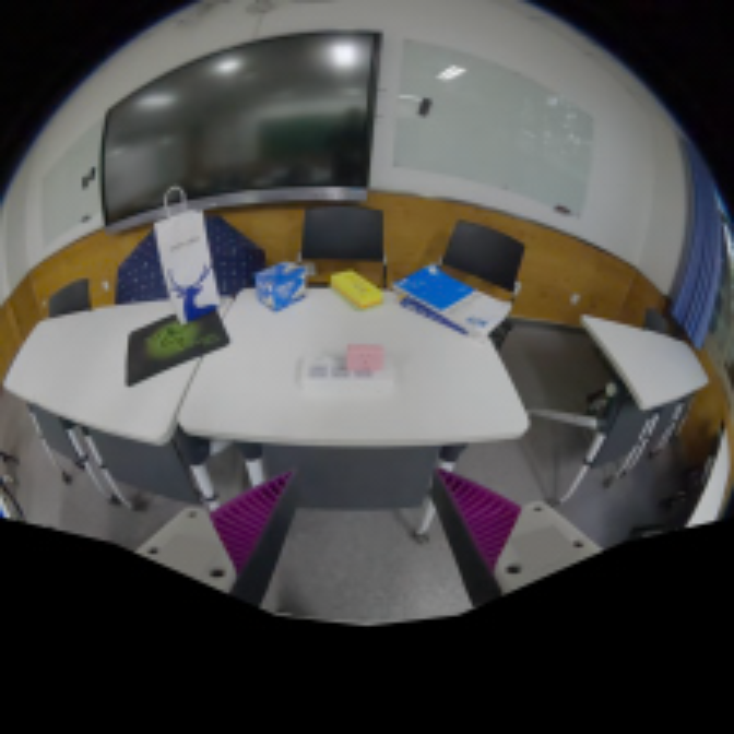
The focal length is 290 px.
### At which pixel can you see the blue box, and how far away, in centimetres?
x=444, y=296, 80.4 centimetres

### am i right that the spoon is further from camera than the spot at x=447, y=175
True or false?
This photo doesn't show any spoon.

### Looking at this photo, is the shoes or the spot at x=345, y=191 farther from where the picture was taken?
This photo doesn't show any shoes.

